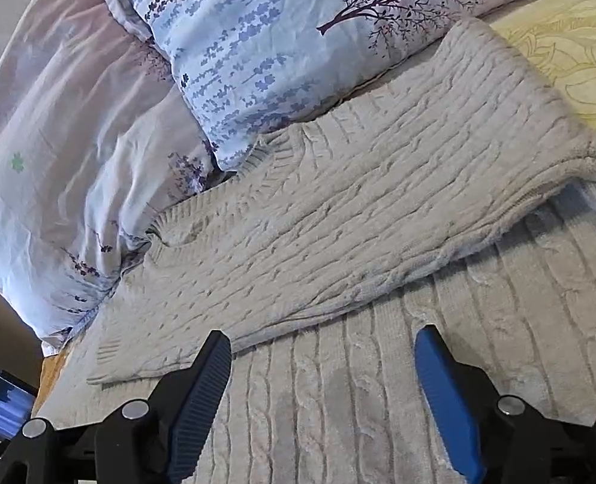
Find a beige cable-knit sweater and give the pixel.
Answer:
(384,481)

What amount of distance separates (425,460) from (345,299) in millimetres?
74

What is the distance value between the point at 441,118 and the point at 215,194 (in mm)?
228

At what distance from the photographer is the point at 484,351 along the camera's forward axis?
10.3 cm

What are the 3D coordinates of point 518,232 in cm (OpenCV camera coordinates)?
(7.9, -0.3, 11.6)

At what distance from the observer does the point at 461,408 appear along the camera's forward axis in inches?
2.84

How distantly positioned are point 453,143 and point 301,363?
120 mm

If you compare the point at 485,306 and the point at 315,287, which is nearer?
the point at 485,306

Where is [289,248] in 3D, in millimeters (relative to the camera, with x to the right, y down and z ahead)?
(-5, 3, 204)

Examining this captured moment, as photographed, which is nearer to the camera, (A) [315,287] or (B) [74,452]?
(B) [74,452]

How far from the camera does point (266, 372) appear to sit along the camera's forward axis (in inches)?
6.61

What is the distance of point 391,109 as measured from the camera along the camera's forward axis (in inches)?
8.51

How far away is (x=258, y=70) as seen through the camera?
0.870 feet

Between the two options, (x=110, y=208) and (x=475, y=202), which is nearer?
(x=475, y=202)

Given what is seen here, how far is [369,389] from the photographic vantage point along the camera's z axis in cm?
12.6

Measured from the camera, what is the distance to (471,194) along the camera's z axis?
0.128 metres

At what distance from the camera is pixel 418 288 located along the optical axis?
0.448 ft

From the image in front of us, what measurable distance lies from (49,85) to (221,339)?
1.224 feet
